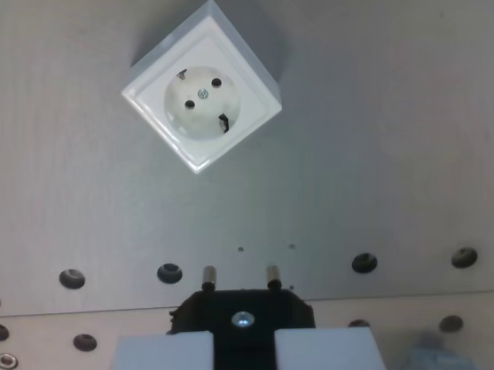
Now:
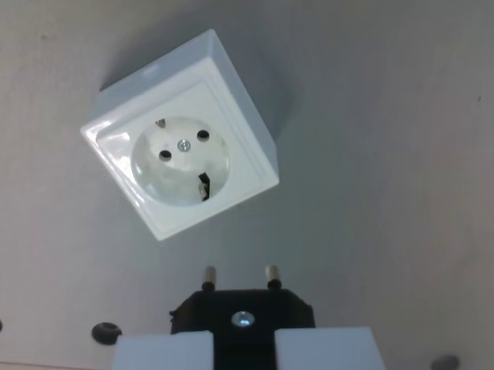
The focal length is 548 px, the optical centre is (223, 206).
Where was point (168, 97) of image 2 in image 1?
[183, 52]
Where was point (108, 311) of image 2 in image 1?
[167, 254]
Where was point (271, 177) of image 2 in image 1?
[275, 104]
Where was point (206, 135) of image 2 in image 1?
[218, 82]
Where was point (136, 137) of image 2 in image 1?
[164, 89]
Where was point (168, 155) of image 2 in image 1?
[192, 105]
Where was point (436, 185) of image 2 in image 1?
[422, 97]
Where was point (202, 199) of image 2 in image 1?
[223, 131]
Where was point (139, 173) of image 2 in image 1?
[171, 119]
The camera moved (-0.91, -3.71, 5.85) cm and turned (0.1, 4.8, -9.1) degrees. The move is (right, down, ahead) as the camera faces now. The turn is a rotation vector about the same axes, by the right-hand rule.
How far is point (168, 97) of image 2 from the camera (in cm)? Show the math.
Same point in image 1: (183, 52)
Lens distortion: small
Without the rotation = (183, 52) rotated by (-0.1, -4.8, 9.1) degrees = (162, 44)
Shift in y = 44 − 97 = -53 px
Pixels from centre = 44 − 206 = -162 px
Depth = (focal length × move down − pixels from centre × move ahead) ÷ shift = (548 × (-3.71) − (-162) × 5.85) ÷ (-53) = (-2033.08 − (-947.7)) ÷ (-53) = -1085.38 ÷ (-53) = 20.5 cm
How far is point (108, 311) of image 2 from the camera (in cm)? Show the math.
Same point in image 1: (167, 254)
Lens distortion: small
Without the rotation = (167, 254) rotated by (-0.1, -4.8, 9.1) degrees = (113, 242)
Shift in y = 242 − 311 = -69 px
Pixels from centre = 242 − 206 = 36 px
Depth = (focal length × move down − pixels from centre × move ahead) ÷ shift = (548 × (-3.71) − 36 × 5.85) ÷ (-69) = (-2033.08 − 210.6) ÷ (-69) = -2243.68 ÷ (-69) = 32.5 cm
